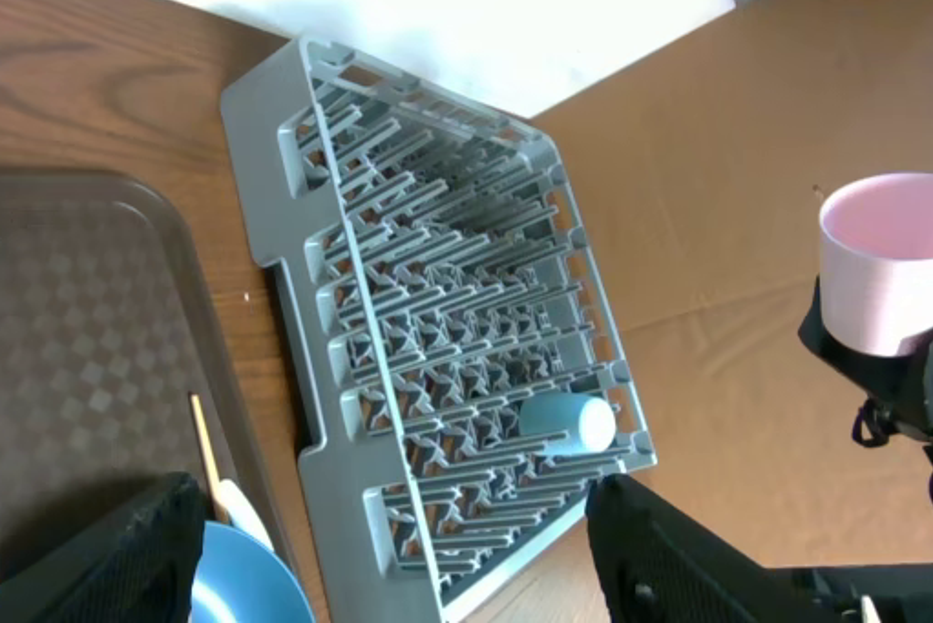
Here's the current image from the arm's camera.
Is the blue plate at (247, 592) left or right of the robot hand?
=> Going by the photo, left.
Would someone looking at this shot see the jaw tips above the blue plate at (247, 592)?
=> Yes.
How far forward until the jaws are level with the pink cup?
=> Close to 217 millimeters.
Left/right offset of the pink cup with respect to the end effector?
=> 256 millimeters right, more or less.
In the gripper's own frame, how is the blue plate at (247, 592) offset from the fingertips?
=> Go 94 millimeters left, 254 millimeters down and 175 millimeters forward.
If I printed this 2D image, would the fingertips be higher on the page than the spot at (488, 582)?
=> Yes.
